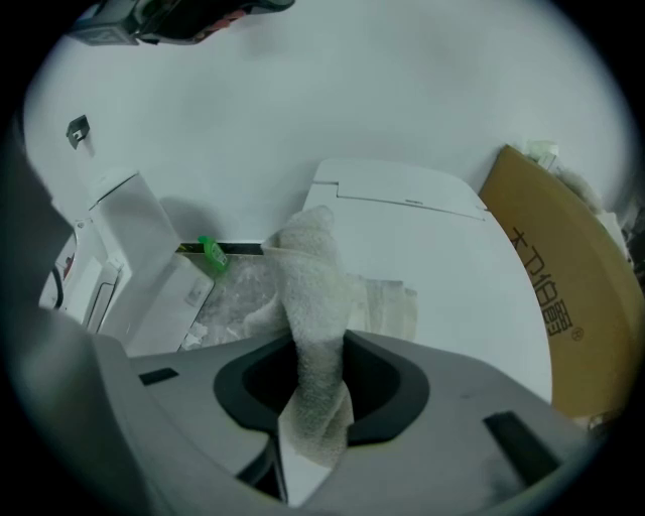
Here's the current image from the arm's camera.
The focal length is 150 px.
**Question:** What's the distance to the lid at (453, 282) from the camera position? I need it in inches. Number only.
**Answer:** 5.9

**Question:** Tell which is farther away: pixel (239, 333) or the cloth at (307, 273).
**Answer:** pixel (239, 333)

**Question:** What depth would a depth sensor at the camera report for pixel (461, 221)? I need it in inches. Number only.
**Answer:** 8.2

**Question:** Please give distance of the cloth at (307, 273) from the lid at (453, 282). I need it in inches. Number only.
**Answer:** 6.9

